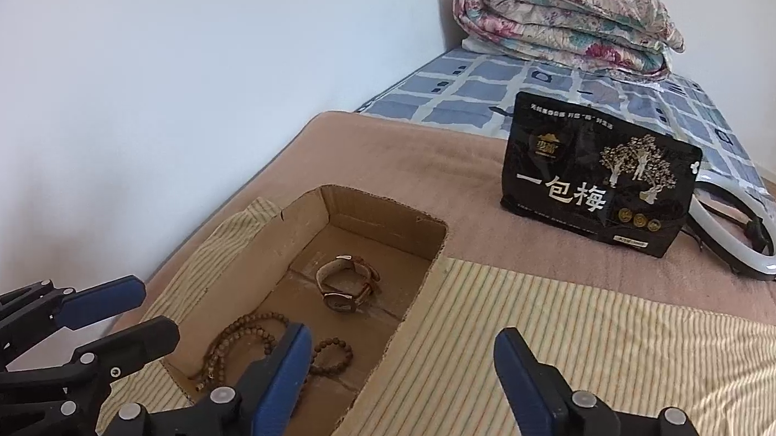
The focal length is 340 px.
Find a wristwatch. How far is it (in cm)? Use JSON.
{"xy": [342, 302], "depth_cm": 31.3}
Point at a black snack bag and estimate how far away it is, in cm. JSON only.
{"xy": [588, 172], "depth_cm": 33.9}
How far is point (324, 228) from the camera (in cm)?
40.5
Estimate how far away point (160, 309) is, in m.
0.35
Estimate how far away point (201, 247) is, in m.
0.41
